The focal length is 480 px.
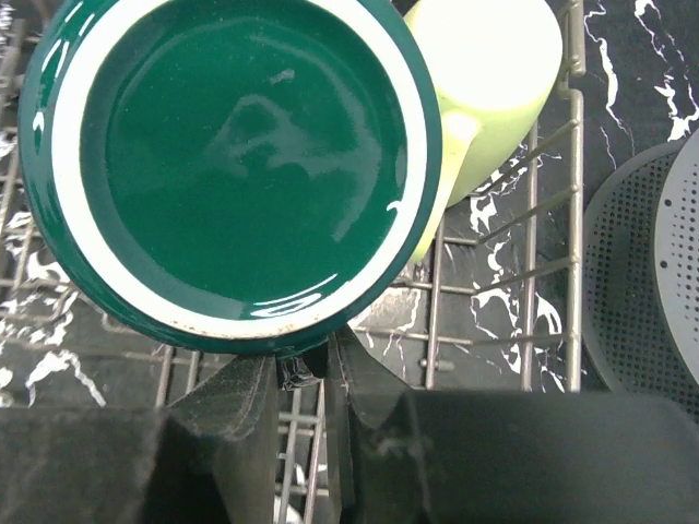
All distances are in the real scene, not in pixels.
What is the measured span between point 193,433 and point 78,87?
0.250 feet

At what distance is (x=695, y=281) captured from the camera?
0.224 metres

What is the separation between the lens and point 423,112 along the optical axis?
105 mm

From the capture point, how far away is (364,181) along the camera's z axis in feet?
0.351

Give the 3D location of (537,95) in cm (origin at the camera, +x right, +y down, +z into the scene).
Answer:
(7.0, -6.2, 18.2)

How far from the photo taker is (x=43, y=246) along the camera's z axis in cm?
24.8

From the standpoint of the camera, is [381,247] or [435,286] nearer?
[381,247]

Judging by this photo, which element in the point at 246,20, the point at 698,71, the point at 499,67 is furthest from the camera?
the point at 698,71

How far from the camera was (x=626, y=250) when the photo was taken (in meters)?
0.294

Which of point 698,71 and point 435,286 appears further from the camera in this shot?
point 698,71

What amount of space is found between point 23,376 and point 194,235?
20.3cm

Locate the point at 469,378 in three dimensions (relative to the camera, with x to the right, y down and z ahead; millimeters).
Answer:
(66, 65, 268)

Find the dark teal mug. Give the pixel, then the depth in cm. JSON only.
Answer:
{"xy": [229, 164], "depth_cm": 10.1}

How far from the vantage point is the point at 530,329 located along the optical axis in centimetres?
22.1

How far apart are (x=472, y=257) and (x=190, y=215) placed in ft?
0.690

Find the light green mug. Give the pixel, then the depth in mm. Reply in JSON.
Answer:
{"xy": [492, 76], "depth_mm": 180}

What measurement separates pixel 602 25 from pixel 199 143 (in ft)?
1.083

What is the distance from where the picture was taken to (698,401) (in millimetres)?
281

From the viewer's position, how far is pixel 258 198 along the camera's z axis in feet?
0.340
